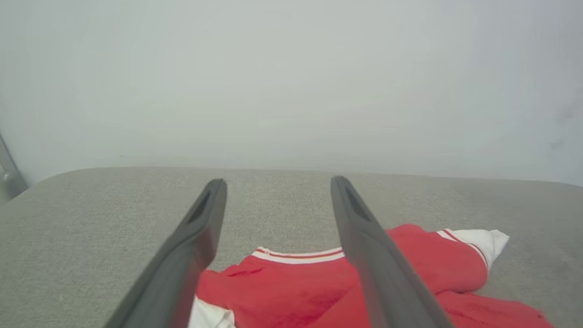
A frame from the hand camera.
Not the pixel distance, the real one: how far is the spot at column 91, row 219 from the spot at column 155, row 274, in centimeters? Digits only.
35.2

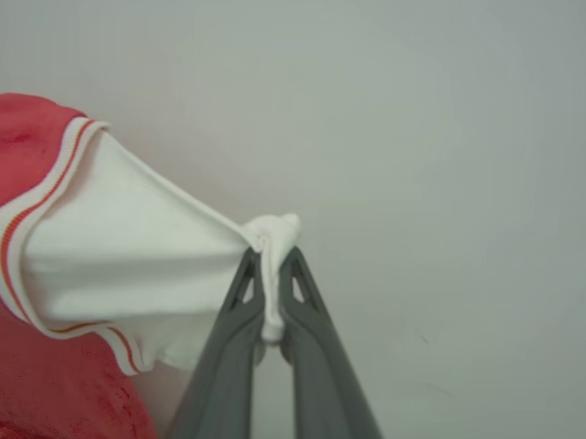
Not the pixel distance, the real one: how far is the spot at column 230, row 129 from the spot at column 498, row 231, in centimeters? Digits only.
19.6

